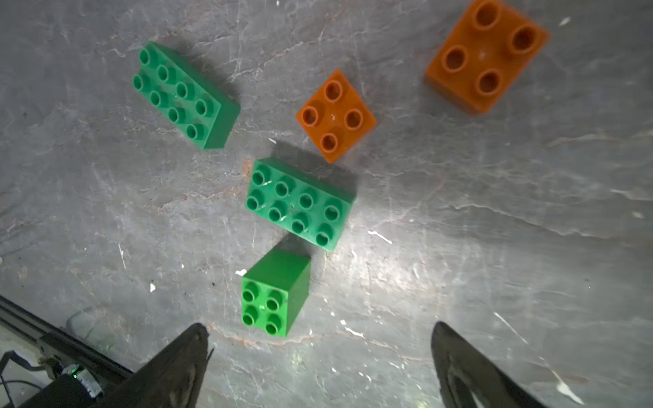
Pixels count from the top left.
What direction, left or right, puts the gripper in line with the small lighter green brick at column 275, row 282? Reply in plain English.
To line up with the small lighter green brick at column 275, row 282, the gripper must shift left.
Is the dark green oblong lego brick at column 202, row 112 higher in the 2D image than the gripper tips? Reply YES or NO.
YES.
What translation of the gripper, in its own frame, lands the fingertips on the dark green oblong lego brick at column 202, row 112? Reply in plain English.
Measured from the fingertips in gripper coordinates, the dark green oblong lego brick at column 202, row 112 lies 7.3 cm left, 7.2 cm up and 8.5 cm forward.
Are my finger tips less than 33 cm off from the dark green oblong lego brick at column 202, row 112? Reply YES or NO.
YES
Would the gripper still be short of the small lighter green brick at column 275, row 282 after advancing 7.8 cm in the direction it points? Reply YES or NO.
NO
